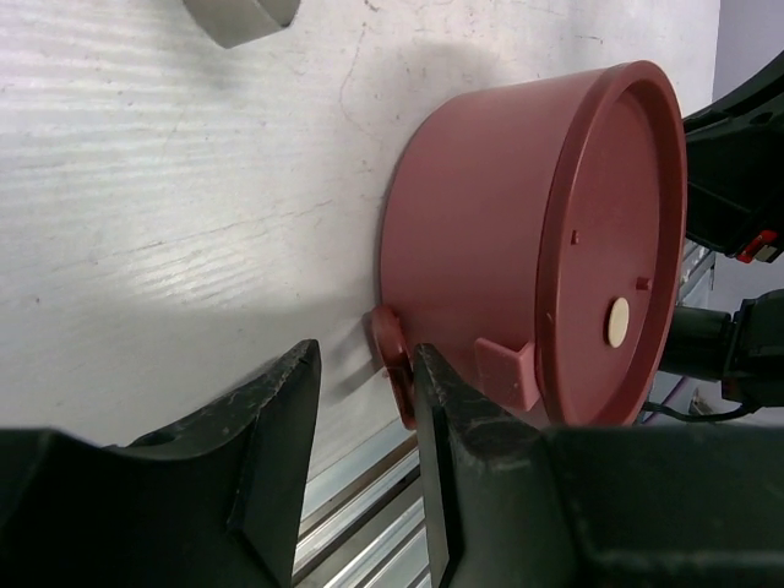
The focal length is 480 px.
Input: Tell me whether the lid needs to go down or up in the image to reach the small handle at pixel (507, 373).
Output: down
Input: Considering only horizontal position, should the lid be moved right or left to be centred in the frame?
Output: left
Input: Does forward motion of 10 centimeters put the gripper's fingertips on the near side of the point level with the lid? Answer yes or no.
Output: no
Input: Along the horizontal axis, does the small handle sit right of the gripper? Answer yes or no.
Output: yes
